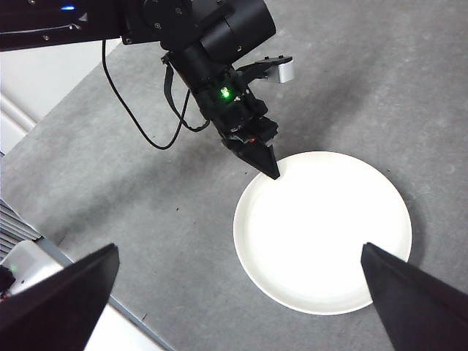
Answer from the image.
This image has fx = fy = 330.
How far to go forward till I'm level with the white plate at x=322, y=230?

0.264 metres

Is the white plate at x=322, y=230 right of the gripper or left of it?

right

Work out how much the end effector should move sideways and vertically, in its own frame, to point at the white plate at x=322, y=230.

right by 0.105 metres / down by 0.148 metres

